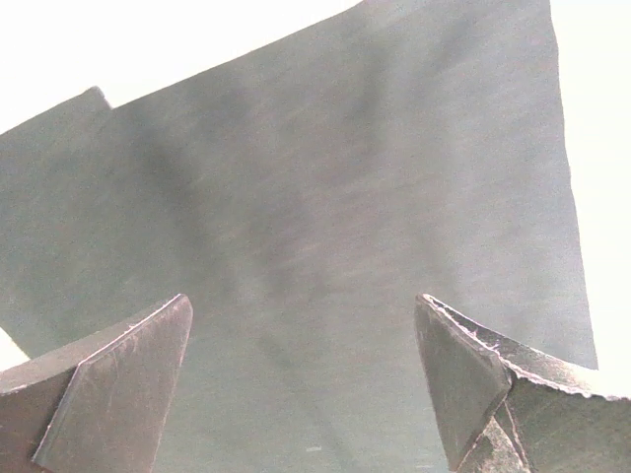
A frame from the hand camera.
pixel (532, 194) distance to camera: 0.273 m
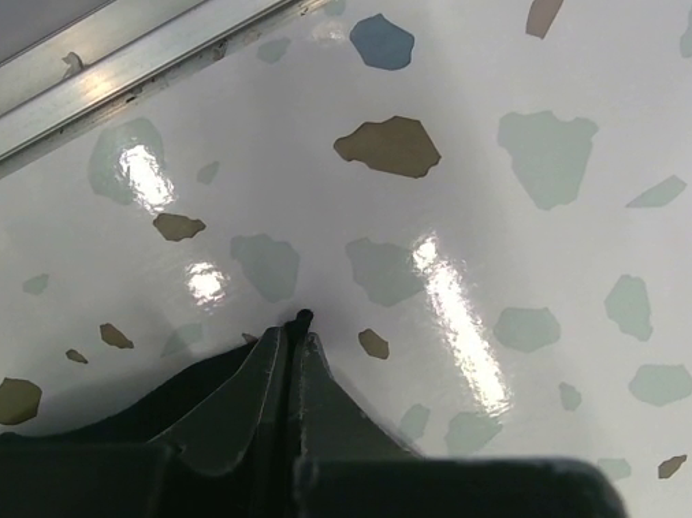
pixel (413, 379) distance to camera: 0.157 m
